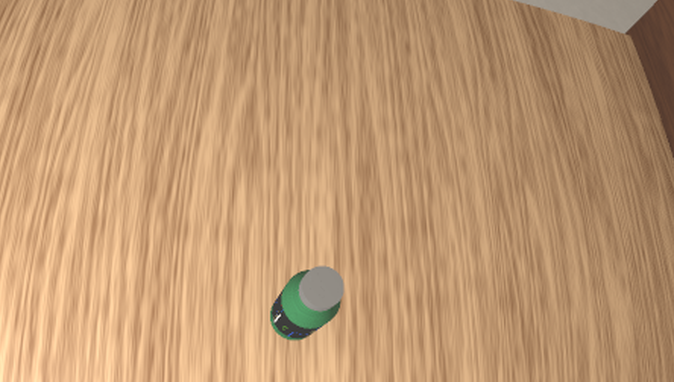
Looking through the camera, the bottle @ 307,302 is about 14.1 inches away.
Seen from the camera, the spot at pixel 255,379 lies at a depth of 17.1 inches.
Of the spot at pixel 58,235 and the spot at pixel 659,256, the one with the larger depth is the spot at pixel 659,256.
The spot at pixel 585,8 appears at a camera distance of 85.5 inches.
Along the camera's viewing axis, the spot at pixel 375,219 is 20.7 inches out.
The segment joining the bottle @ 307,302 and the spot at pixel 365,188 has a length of 7.9 inches.
